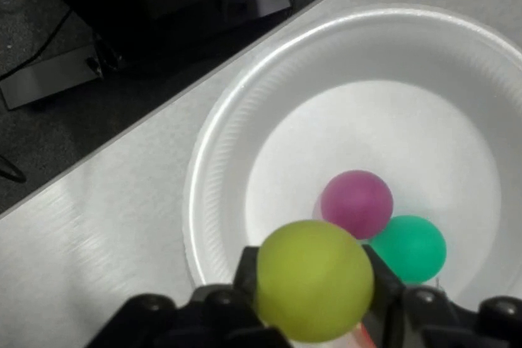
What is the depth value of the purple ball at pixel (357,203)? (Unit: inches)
9.8 inches

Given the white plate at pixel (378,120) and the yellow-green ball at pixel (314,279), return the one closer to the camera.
the yellow-green ball

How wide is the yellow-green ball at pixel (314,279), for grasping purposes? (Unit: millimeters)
38 millimeters

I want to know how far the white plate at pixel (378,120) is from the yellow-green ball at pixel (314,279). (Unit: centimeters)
16.8 centimeters

